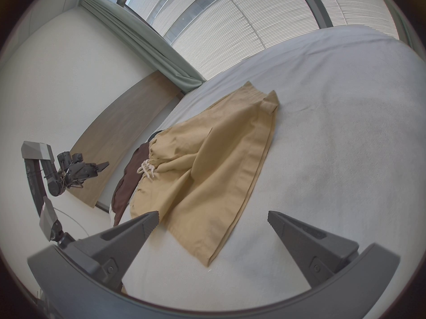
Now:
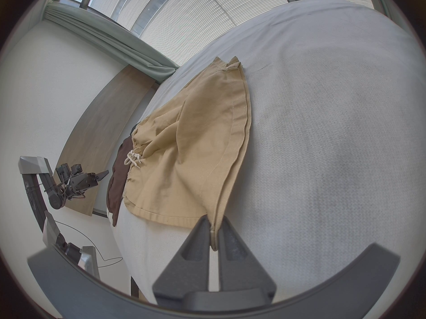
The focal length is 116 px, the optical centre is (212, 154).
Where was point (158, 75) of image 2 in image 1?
[184, 85]
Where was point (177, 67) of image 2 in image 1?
[203, 81]
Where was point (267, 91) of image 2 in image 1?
[307, 143]
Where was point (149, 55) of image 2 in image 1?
[179, 65]
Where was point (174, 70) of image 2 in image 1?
[200, 83]
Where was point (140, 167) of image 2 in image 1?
[153, 180]
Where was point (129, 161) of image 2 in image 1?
[142, 170]
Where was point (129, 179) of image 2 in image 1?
[139, 189]
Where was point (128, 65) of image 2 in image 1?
[157, 70]
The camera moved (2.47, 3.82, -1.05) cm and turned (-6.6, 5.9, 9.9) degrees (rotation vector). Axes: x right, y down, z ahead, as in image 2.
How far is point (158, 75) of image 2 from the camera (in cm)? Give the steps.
Same point in image 1: (184, 85)
Lens distortion: too large to triangulate
Depth by eye: about 101.9 cm
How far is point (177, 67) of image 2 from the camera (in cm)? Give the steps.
Same point in image 1: (203, 81)
Lens distortion: too large to triangulate
Depth by eye: about 103.1 cm
